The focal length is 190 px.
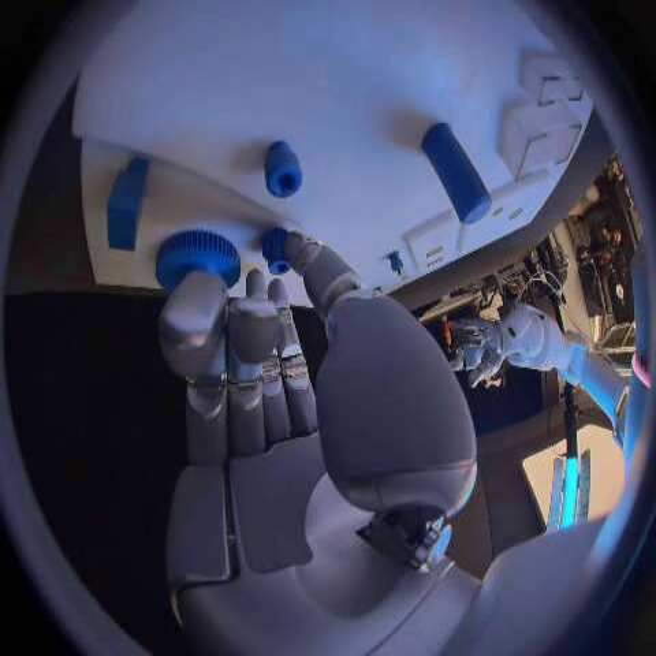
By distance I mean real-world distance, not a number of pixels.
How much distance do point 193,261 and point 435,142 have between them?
136 mm

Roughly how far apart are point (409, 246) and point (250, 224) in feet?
0.502

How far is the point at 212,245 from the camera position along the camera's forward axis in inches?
3.74

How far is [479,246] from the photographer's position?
0.724 feet

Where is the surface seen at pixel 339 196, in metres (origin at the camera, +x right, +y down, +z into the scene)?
(0.009, -0.057, 0.090)

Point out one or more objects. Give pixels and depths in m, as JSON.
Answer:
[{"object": "short blue peg", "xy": [283, 167], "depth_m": 0.050}]

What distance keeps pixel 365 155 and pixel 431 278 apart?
32.2 cm

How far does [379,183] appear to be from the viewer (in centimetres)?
8.7

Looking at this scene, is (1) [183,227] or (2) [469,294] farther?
(2) [469,294]

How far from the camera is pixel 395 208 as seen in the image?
0.379ft

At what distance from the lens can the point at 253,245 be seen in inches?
4.70

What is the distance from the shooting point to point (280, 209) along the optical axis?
85mm

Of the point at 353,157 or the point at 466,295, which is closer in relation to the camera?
the point at 353,157

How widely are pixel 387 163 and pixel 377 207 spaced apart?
36mm

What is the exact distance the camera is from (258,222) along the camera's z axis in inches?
4.00

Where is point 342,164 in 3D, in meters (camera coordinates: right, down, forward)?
(0.009, -0.059, 0.071)

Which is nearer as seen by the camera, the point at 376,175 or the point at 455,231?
the point at 376,175

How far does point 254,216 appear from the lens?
0.096 meters
